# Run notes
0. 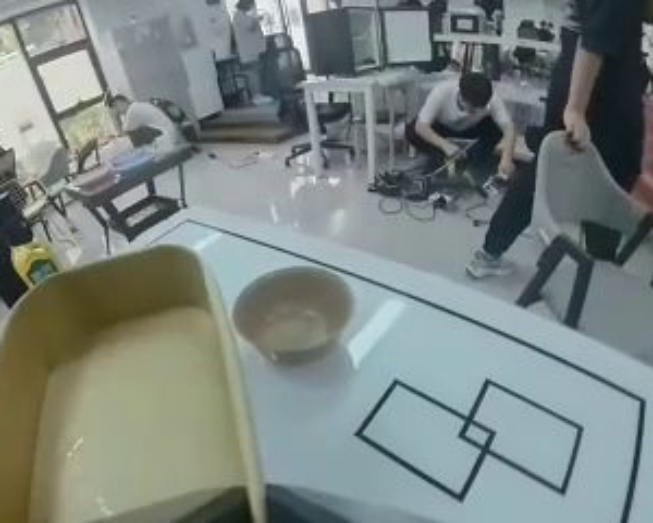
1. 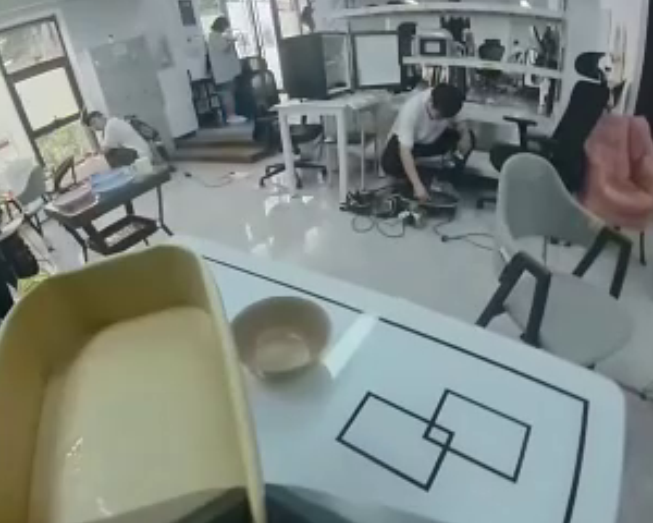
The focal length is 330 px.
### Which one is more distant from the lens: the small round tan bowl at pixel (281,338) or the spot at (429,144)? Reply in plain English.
Of the two, the small round tan bowl at pixel (281,338) and the spot at (429,144), the farther is the spot at (429,144).

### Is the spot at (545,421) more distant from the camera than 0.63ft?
yes

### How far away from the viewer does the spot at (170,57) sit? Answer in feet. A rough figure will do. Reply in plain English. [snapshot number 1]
The spot at (170,57) is at a depth of 15ft.

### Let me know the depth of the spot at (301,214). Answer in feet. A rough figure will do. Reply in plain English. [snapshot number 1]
Measured from the camera, the spot at (301,214) is 8ft away.

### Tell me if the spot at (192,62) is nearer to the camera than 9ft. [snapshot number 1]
no

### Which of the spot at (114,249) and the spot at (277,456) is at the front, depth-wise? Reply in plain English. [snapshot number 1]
Comparing how far the spot at (114,249) and the spot at (277,456) are from the camera, the nearer is the spot at (277,456).

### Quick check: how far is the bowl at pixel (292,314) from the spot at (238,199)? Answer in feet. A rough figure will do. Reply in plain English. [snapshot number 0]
A string stretched from the bowl at pixel (292,314) to the spot at (238,199) would measure 8ft.

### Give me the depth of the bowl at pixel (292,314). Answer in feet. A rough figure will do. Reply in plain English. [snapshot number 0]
The picture puts the bowl at pixel (292,314) at a depth of 1ft.

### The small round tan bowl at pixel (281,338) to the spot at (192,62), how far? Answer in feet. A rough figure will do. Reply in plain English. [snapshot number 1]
The actual distance between the small round tan bowl at pixel (281,338) and the spot at (192,62) is close to 20ft.

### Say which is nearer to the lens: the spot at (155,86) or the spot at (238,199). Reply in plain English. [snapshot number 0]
Looking at the spot at (155,86) and the spot at (238,199), what sits nearer the lens is the spot at (238,199).

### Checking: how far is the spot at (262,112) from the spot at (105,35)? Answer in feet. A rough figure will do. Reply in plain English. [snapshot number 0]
Between the spot at (262,112) and the spot at (105,35), the distance is 8ft.

